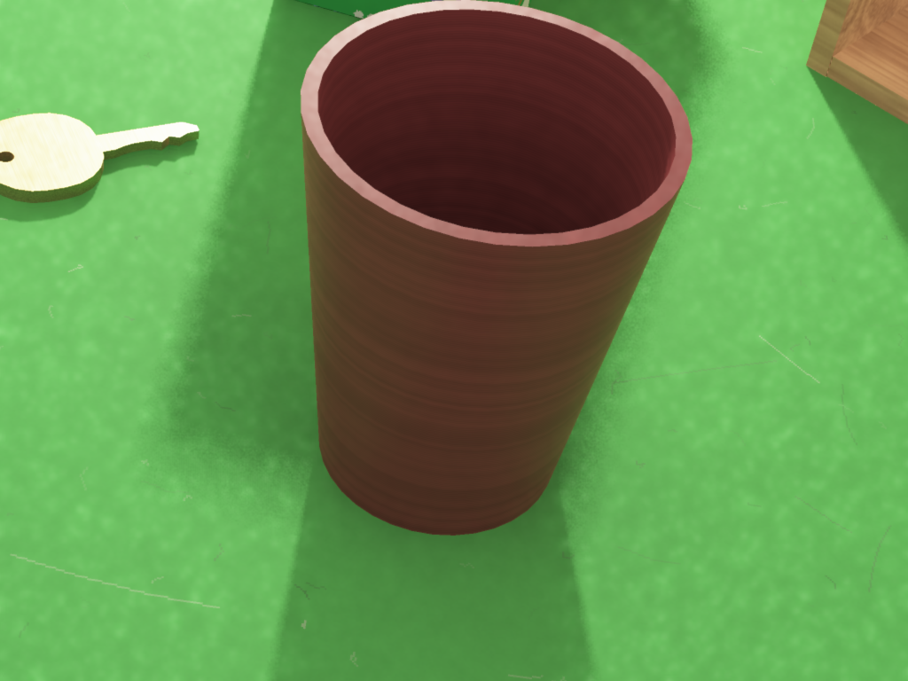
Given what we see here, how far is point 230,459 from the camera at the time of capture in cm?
39.6

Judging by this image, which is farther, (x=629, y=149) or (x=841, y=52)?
(x=841, y=52)

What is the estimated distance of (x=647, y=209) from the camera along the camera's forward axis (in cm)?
33.3

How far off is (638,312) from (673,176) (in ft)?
0.347

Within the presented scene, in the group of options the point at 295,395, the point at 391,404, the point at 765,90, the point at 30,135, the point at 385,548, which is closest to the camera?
the point at 391,404

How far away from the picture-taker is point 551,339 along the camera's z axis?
345 mm

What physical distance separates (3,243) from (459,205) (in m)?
0.107

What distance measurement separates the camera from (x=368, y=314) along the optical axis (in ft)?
1.137

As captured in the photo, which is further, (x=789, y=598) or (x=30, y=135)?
(x=30, y=135)

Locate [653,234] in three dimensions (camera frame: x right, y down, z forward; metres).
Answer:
(0.035, -0.019, 0.342)

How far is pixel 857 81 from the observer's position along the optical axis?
515 millimetres

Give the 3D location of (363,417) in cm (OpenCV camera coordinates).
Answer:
(-1.7, 1.4, 36.9)

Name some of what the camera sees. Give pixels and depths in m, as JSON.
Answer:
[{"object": "key", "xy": [68, 153], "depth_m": 0.452}]

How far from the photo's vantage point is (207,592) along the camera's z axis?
1.217 ft

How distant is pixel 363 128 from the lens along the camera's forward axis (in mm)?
373

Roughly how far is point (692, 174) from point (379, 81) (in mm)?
136

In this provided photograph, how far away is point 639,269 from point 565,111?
4.5 cm

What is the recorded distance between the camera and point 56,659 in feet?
1.166
